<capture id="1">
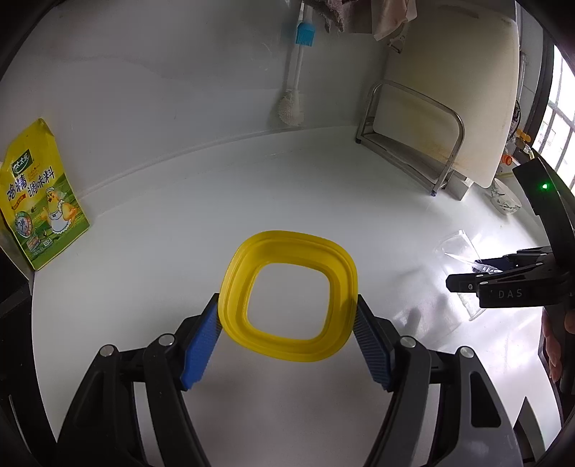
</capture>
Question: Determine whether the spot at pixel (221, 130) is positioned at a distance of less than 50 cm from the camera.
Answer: Yes.

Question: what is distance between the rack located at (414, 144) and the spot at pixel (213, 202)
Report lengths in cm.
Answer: 38.1 cm.

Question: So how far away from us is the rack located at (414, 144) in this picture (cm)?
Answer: 35.2 cm.

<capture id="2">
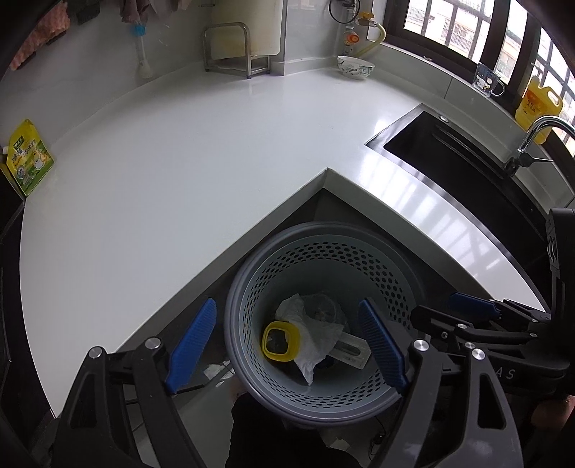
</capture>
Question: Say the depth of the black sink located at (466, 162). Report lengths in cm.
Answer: 45.2 cm.

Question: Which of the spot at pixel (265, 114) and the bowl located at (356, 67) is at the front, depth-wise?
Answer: The spot at pixel (265, 114).

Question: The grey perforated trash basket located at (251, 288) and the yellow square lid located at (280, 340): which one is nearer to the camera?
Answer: The grey perforated trash basket.

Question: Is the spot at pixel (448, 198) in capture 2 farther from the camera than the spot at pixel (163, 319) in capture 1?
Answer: Yes.

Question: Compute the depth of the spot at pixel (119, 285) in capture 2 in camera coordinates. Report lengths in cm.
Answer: 17.2 cm.

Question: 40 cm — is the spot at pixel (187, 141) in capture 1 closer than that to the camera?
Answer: Yes.

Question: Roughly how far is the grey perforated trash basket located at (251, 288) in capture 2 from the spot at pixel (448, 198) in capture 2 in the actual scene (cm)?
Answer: 31.5 cm.

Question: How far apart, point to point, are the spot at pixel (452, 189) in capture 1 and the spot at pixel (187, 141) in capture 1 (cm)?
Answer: 51.6 cm.

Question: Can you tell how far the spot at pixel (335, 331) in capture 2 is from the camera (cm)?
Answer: 38.1 cm.

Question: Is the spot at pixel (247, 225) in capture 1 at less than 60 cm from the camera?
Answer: Yes.

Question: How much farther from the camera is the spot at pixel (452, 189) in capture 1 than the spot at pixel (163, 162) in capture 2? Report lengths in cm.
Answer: 11.1 cm.

